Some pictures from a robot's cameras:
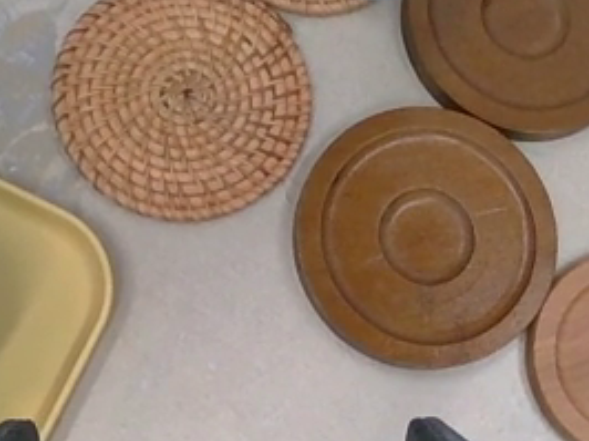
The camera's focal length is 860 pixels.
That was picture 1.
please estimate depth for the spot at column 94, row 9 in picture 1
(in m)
0.367
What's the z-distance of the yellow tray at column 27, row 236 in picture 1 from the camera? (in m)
0.343
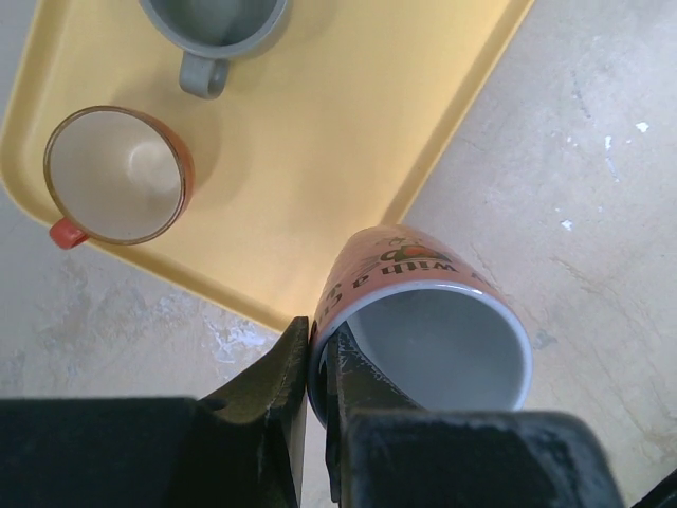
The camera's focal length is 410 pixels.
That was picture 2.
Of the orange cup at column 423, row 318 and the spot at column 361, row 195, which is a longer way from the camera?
spot at column 361, row 195
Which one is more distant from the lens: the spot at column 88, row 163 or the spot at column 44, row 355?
spot at column 44, row 355
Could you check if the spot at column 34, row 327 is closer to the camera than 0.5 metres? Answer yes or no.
yes
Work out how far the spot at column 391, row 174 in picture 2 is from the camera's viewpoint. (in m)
0.250
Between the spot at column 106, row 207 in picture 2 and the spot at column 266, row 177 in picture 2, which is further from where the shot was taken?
spot at column 266, row 177 in picture 2
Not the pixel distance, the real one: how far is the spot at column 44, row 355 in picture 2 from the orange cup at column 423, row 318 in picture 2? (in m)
0.268
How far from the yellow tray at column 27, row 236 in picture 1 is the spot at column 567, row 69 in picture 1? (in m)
0.240
